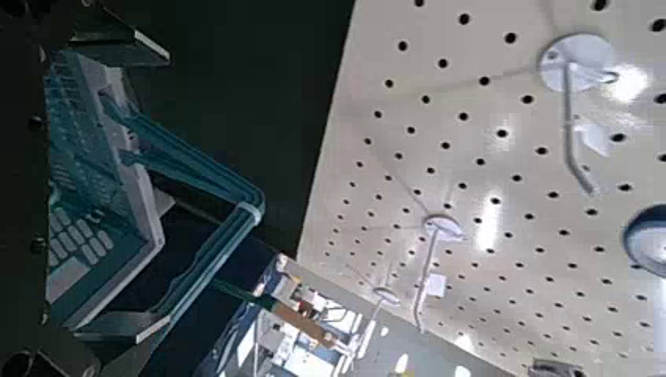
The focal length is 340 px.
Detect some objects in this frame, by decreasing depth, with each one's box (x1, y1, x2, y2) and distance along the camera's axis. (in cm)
teal plastic basket: [44, 52, 265, 336], 33.7 cm
white pegboard: [298, 0, 666, 375], 24.2 cm

